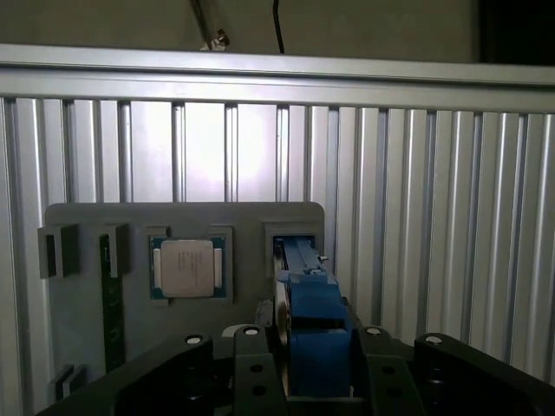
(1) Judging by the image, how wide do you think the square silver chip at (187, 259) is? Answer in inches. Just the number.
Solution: 1.4
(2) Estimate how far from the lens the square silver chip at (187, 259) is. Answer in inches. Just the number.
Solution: 9.6
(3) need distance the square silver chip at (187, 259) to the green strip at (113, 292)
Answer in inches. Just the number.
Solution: 2.4
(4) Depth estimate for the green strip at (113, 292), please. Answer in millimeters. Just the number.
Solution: 246
